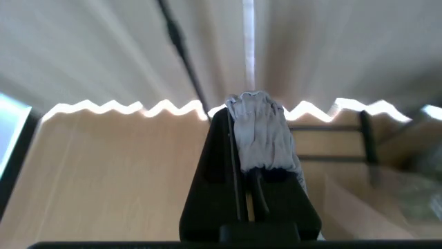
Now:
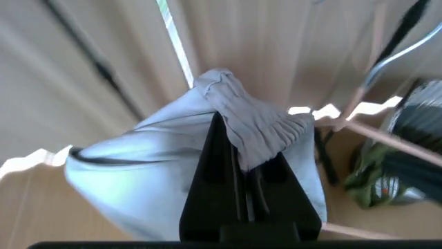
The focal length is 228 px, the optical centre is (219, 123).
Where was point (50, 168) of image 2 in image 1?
[94, 115]
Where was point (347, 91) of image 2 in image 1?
[420, 90]
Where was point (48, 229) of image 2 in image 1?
[90, 171]
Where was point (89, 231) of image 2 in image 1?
[125, 180]
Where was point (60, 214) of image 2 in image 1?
[101, 159]
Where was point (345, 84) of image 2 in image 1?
[422, 81]
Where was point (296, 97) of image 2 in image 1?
[358, 88]
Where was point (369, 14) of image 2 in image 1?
out of view
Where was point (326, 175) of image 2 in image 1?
[368, 175]
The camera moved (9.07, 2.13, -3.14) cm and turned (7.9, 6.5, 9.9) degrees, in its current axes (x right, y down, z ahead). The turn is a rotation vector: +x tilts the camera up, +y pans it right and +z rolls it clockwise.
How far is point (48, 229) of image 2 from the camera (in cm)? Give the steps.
Same point in image 1: (90, 171)
Lens distortion: small
Corrected for the turn = (90, 171) rotated by (-7.9, -6.5, -9.9) degrees = (61, 237)
Shift in x = 61 − 48 = 13 px
Pixels from centre = 61 − 219 = -158 px
Depth = (focal length × move right − pixels from centre × move ahead) / shift = (228 × 9.07 − (-158) × (-3.14)) / 13 = (2067.96 − 496.12) / 13 = 1571.84 / 13 = 120.9 cm
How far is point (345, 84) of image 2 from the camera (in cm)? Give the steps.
Same point in image 1: (422, 81)
Lens distortion: small
Corrected for the turn = (422, 81) rotated by (-7.9, -6.5, -9.9) degrees = (370, 87)
Shift in x = 370 − 345 = 25 px
Pixels from centre = 370 − 219 = 151 px
Depth = (focal length × move right − pixels from centre × move ahead) / shift = (228 × 9.07 − 151 × (-3.14)) / 25 = (2067.96 − (-474.14)) / 25 = 2542.1 / 25 = 101.7 cm
